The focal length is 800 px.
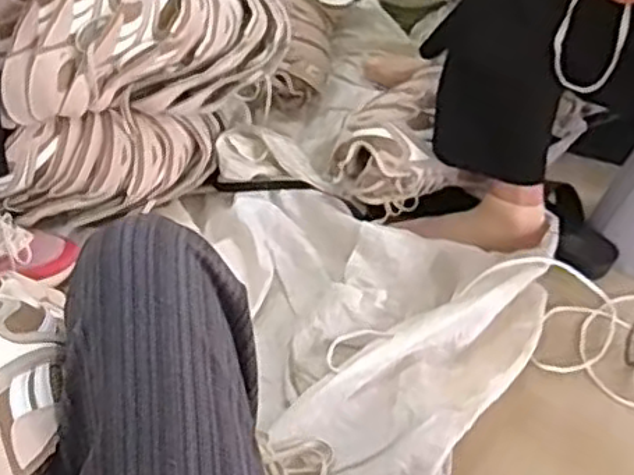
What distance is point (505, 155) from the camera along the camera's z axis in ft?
3.669

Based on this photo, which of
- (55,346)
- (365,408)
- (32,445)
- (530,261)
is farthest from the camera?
(530,261)

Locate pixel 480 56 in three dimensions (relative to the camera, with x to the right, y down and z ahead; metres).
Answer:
(0.197, -0.227, 1.090)

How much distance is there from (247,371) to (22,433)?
16.4 centimetres

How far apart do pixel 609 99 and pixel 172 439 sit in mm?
945

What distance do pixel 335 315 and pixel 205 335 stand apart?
506 millimetres

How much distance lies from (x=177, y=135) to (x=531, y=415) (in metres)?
0.576

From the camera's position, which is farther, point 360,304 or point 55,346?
point 360,304

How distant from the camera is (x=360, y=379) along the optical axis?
0.959 metres

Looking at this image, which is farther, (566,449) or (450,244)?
(450,244)

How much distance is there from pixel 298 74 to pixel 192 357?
2.813 feet

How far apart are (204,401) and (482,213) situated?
0.752m

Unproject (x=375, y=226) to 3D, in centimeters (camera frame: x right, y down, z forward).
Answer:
(7.4, -1.3, 112.8)

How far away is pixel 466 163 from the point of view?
1.123 metres

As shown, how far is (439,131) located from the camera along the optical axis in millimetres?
1121

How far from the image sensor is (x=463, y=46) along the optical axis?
1.091m

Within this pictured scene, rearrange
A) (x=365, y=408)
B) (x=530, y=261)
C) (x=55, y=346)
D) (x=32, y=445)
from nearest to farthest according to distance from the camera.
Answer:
(x=32, y=445), (x=55, y=346), (x=365, y=408), (x=530, y=261)

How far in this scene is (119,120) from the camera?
3.431ft

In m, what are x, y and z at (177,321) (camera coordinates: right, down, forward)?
(-0.088, 0.053, 0.494)

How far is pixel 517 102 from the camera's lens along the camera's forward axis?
110.0 cm

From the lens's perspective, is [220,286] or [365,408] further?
[365,408]

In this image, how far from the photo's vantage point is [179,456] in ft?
1.479

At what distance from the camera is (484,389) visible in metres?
0.933
